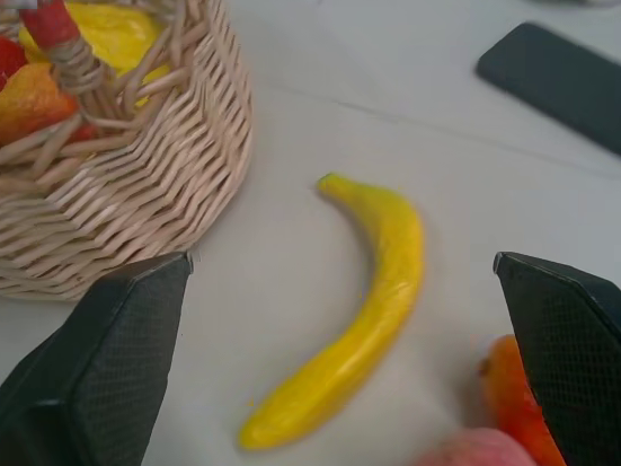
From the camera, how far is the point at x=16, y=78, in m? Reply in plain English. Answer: Measured from the camera, the point at x=16, y=78 is 0.218 metres away.
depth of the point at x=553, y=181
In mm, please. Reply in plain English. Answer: Measured from the camera, the point at x=553, y=181 is 257 millimetres away.
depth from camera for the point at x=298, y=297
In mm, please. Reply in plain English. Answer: In this image, the depth of the point at x=298, y=297 is roughly 221 millimetres.
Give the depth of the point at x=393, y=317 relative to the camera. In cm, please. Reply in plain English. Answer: Seen from the camera, the point at x=393, y=317 lies at a depth of 19.5 centimetres.
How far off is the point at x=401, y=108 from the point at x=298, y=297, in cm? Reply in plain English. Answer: In the real scene, the point at x=298, y=297 and the point at x=401, y=108 are separated by 14.8 centimetres, point to point.
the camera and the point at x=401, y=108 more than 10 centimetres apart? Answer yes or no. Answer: Yes
